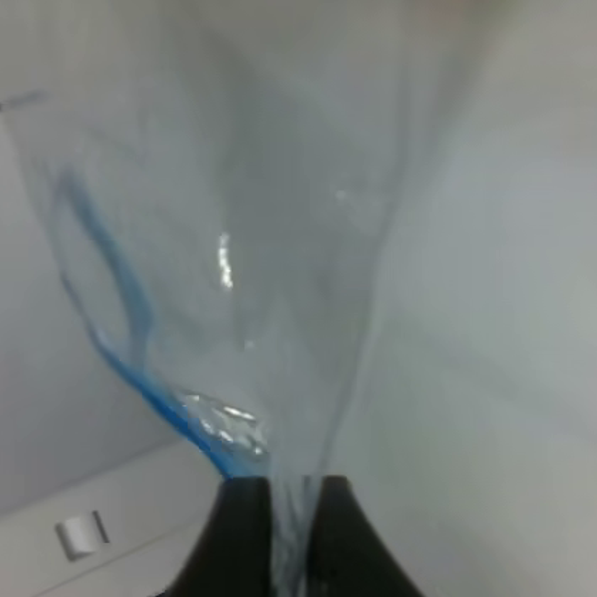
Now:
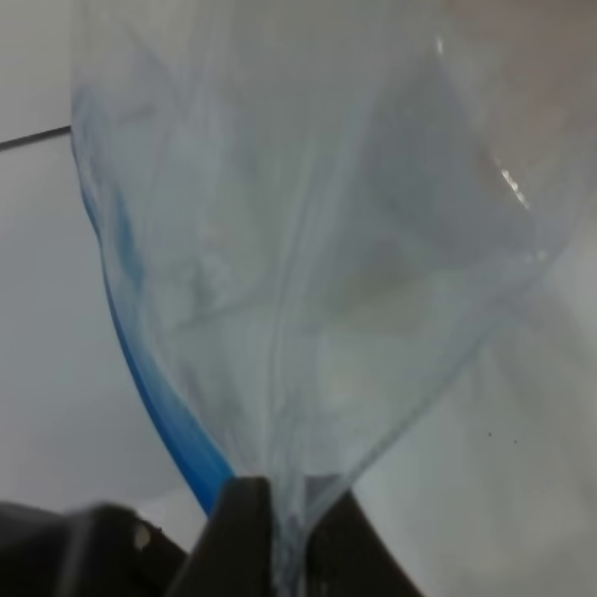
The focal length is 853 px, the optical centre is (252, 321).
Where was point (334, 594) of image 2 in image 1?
on the gripper
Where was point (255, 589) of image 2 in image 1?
on the gripper
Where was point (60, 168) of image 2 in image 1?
out of view
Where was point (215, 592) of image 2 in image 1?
on the gripper
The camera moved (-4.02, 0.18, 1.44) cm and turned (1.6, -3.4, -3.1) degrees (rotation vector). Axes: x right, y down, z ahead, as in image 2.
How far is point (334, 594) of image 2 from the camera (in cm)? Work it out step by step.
Same point in image 1: it moves with the camera, so can't triangulate
Estimated depth: about 8.7 cm
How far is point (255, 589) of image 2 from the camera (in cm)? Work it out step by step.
Same point in image 1: it moves with the camera, so can't triangulate
Estimated depth: about 8.8 cm
